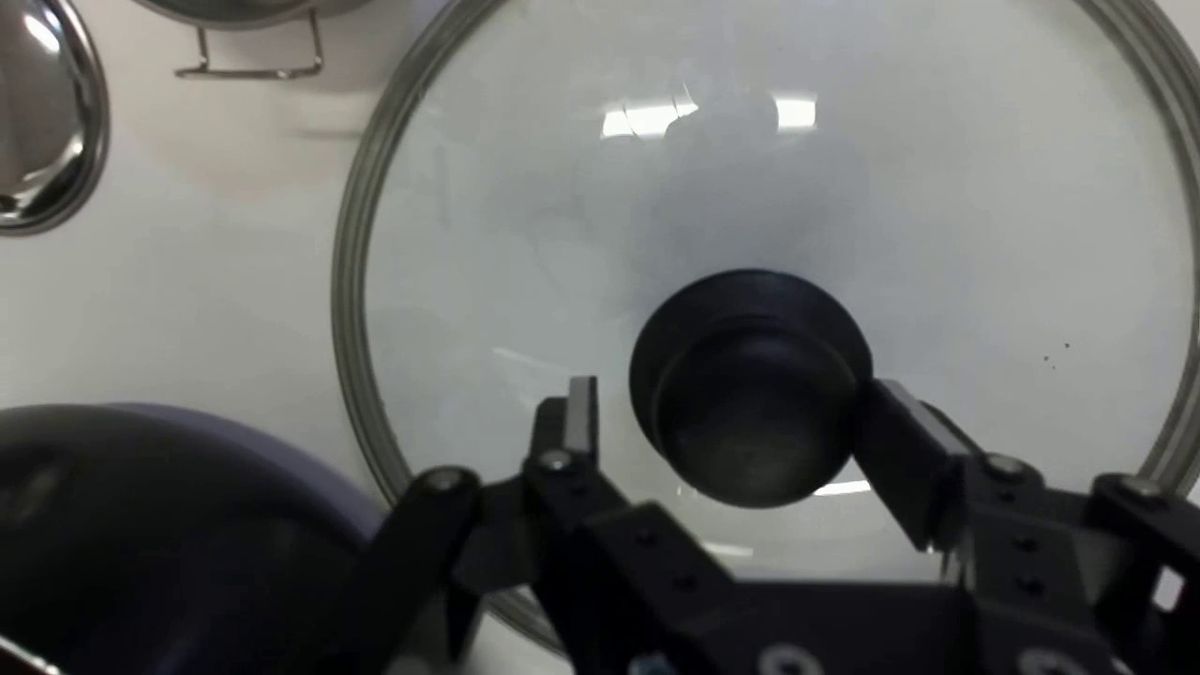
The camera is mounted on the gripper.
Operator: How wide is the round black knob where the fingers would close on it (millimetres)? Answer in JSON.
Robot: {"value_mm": 60}
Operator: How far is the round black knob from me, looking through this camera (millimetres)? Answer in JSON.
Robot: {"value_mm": 164}
